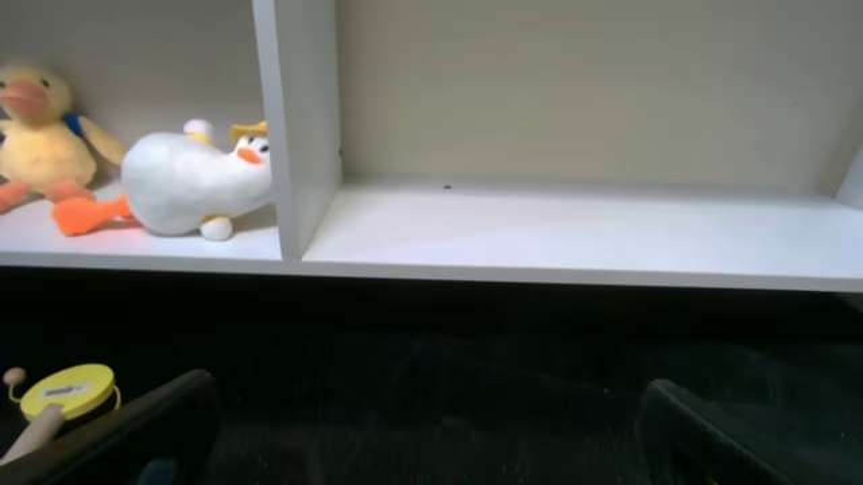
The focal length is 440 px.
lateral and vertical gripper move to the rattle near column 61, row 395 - 9.9 inches to the left; 6.1 inches down
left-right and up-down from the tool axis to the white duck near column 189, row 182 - 7.1 inches to the left; 1.5 inches down
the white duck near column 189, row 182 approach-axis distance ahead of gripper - 9.0 inches
